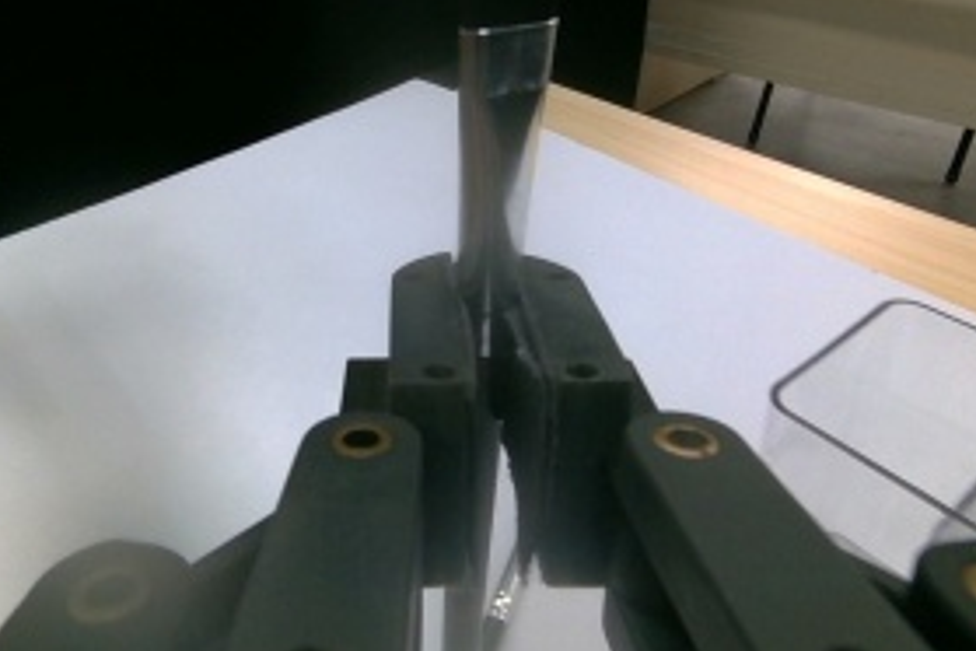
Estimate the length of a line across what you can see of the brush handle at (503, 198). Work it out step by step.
True size ≈ 3.6 cm
Endpoints: (502, 310), (507, 26)
Apparent size = √((507 - 502)² + (310 - 26)²) = 284 px
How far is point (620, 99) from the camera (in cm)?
138.2
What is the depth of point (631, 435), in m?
0.072
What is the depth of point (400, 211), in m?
0.473
